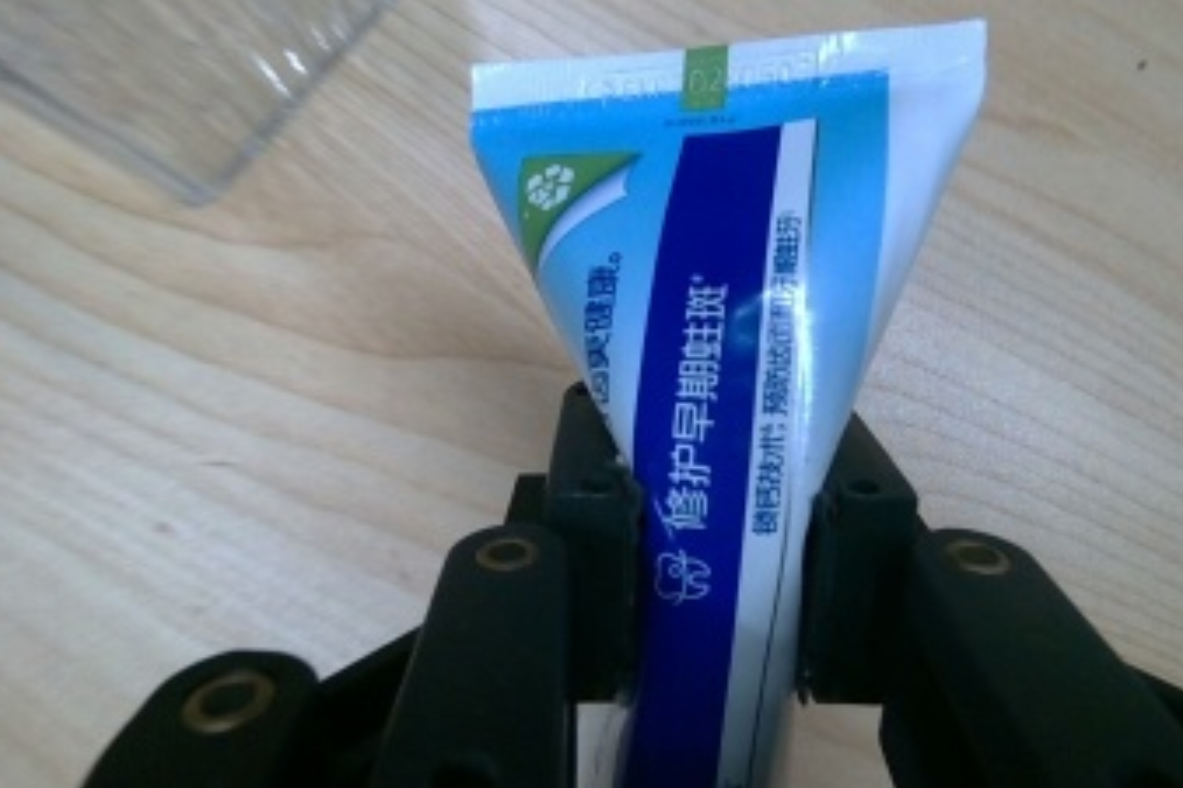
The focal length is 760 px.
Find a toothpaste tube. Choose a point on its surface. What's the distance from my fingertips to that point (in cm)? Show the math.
Where the fingertips would meet: at (695, 453), depth ≈ 11.2 cm
Toothpaste tube: at (715, 176), depth ≈ 8.0 cm
Forward = object depth - fingertip depth = 8.0 - 11.2 = -3.2 cm
Right of the fingertips ≈ 0.0 cm
Down from the fingertips ≈ -3.1 cm
Straight-line distance = sqrt(forward^2 + right^2 + down^2) = sqrt((-3.2)^2 + 0.0^2 + (-3.1)^2) = 4.5 cm
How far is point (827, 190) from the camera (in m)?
0.079
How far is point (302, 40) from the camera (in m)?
0.155
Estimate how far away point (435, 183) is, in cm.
15.4
